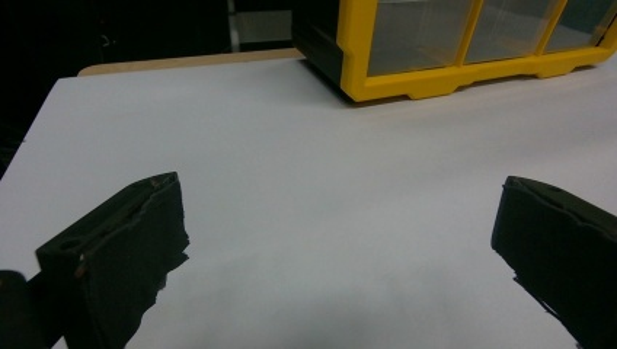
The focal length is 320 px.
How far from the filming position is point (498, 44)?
338 millimetres

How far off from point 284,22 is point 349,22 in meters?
1.366

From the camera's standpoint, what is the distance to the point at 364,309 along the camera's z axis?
5.77 inches

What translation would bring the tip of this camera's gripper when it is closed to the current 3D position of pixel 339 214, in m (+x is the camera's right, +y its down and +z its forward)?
(0.009, 0.017, 0.080)

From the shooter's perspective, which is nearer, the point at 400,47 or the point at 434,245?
the point at 434,245

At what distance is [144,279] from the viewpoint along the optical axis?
0.072 metres

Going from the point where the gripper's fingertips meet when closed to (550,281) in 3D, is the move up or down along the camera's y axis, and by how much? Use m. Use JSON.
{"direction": "down", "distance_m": 0.017}

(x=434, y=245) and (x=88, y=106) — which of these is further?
(x=88, y=106)

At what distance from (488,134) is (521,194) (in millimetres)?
225

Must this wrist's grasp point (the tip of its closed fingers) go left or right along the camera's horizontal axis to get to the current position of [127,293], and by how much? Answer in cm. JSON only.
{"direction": "left", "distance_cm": 4.8}

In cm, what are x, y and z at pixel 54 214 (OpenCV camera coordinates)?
(-14.9, 2.3, 18.3)

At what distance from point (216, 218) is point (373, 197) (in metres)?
0.099

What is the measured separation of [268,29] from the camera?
57.75 inches

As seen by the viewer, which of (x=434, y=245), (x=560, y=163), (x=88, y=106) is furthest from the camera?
(x=88, y=106)

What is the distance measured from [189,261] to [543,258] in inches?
5.85

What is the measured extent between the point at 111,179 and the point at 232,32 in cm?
136.5

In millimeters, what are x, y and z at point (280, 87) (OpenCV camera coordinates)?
(-30, -91, 330)

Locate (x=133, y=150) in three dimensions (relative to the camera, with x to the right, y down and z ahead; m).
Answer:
(-0.131, -0.018, 0.235)

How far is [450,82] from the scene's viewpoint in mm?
324

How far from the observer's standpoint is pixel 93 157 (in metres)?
0.227

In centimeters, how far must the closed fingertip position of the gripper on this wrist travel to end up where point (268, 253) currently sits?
7.2

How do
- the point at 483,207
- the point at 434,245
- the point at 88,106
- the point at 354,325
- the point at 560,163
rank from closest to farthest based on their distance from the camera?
the point at 354,325
the point at 434,245
the point at 483,207
the point at 560,163
the point at 88,106

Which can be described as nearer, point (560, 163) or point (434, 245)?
point (434, 245)

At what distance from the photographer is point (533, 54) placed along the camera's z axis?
0.368 metres

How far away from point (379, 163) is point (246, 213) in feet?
0.344

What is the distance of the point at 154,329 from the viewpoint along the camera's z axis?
0.445ft

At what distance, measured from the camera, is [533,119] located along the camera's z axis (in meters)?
0.298
